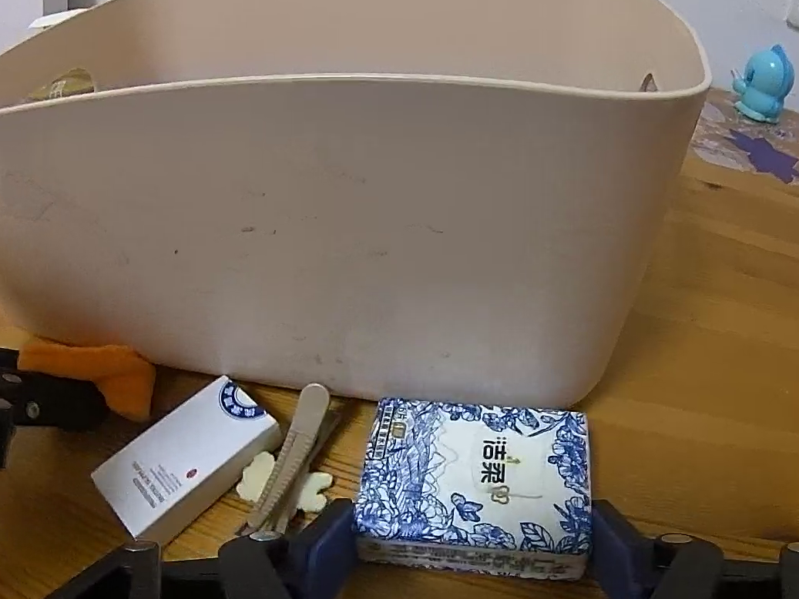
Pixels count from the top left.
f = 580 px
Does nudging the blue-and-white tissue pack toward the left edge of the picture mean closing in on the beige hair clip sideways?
Yes

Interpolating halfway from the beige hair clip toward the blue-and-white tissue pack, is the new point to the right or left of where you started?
Right

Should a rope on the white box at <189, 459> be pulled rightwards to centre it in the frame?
Yes

